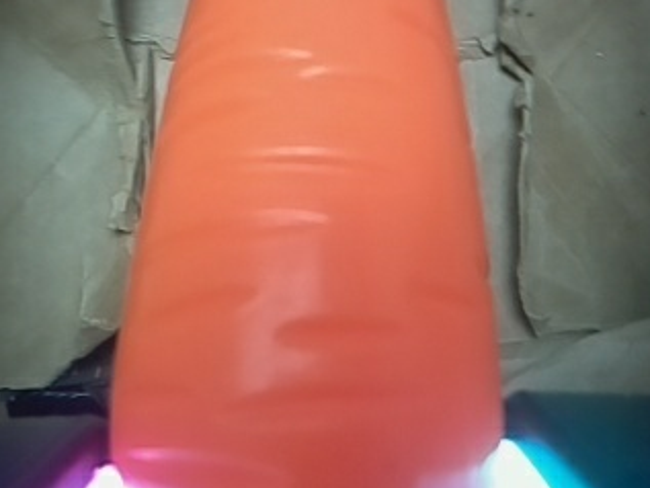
need distance the point at (107, 99) to the point at (476, 64)
[A] 10.4 centimetres
[B] 16.4 centimetres
Answer: [A] 10.4 centimetres
How far is the point at (107, 99) from where the picture was taken?
[A] 18.1 centimetres
[B] 35.1 centimetres
Answer: [A] 18.1 centimetres
I'm checking: the point at (618, 327) further than 30 centimetres from the camera?
[A] Yes
[B] No
Answer: [B] No
What depth would a depth sensor at the camera report for the point at (476, 64)?
[A] 19.3 centimetres
[B] 38.0 centimetres
[C] 9.8 centimetres
[D] 75.1 centimetres
Answer: [A] 19.3 centimetres
how far between the point at (23, 46) and the point at (618, 327)
[A] 33.9 centimetres
[B] 18.5 centimetres
Answer: [B] 18.5 centimetres
How far off is the point at (46, 76) from whoever took this picture?
[A] 12.2 centimetres
[B] 8.2 centimetres
[C] 26.5 centimetres
[D] 18.0 centimetres
Answer: [D] 18.0 centimetres
